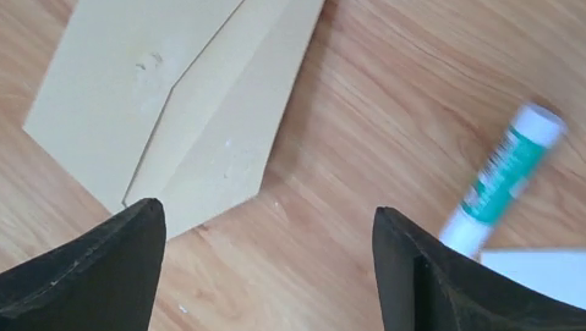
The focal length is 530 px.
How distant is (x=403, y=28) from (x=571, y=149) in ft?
0.32

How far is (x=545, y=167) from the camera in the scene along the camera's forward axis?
256 mm

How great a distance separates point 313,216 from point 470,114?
10.7 centimetres

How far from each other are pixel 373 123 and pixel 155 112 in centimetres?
13.7

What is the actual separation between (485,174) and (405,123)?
47 mm

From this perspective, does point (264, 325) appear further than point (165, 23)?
Yes

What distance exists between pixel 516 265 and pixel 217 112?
185 mm

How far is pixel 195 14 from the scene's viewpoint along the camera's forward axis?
0.29 metres

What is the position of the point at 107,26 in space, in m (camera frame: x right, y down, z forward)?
(-0.113, -0.085, 0.316)

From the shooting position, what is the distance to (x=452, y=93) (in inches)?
10.21

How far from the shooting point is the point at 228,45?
0.29m

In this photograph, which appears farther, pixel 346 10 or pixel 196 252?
pixel 196 252

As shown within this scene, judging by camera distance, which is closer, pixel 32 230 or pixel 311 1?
pixel 311 1

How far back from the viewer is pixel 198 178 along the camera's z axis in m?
0.33

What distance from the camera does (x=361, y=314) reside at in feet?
1.06

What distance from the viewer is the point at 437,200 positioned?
0.28 m

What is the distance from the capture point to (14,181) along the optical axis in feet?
1.29

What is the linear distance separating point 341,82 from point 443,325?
21.0 cm

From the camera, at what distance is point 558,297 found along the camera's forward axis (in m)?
0.28

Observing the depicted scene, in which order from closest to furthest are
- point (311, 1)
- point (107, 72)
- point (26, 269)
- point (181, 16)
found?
point (26, 269), point (311, 1), point (181, 16), point (107, 72)

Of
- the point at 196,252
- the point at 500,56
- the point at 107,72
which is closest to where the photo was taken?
the point at 500,56

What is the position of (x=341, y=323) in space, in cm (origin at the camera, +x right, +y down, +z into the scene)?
(3.1, 9.8, 33.1)

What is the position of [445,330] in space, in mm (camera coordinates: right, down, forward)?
(23, 24, 78)
